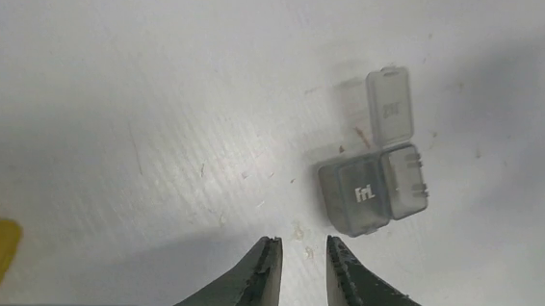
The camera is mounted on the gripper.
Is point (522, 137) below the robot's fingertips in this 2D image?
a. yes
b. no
b. no

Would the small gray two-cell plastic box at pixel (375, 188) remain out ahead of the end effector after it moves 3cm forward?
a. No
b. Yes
b. Yes

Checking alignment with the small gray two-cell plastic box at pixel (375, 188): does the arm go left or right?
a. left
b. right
b. right

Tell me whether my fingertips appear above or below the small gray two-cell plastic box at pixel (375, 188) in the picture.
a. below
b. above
a. below

